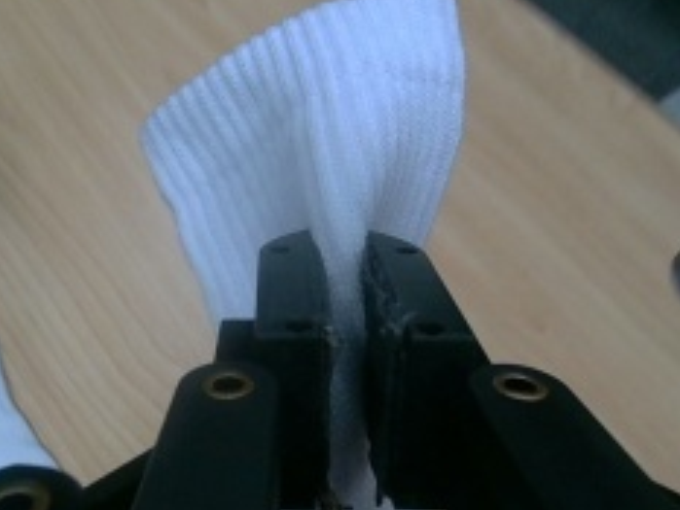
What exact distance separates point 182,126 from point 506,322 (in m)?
0.237

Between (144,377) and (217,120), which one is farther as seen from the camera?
(144,377)

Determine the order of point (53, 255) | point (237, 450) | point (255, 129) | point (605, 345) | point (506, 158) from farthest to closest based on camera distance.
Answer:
point (506, 158) → point (605, 345) → point (53, 255) → point (255, 129) → point (237, 450)

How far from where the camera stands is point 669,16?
1.512m

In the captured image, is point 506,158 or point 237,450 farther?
point 506,158

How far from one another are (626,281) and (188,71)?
10.50 inches

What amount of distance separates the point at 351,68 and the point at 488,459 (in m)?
0.079

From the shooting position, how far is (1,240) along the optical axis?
0.929 ft

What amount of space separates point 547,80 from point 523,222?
117 millimetres

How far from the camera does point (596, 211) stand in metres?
0.374

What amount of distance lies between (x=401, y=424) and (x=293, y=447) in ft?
0.045

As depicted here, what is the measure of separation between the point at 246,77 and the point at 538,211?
0.897 ft

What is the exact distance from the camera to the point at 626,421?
0.312m

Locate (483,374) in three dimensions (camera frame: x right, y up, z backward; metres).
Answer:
(0.016, -0.014, -0.075)

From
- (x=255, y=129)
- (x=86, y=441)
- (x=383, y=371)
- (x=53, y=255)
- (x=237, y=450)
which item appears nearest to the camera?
(x=237, y=450)

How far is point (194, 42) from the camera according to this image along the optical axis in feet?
1.218

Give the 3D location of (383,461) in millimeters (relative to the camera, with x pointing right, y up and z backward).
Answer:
(5, -27, -82)

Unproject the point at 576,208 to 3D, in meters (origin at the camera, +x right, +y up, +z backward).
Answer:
(0.131, 0.026, -0.371)

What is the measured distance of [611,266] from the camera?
0.356 m

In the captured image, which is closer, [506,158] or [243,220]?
[243,220]

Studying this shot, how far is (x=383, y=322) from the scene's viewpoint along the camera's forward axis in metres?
0.086

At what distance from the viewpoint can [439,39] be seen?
13.2 cm

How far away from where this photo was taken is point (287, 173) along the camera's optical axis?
0.118m
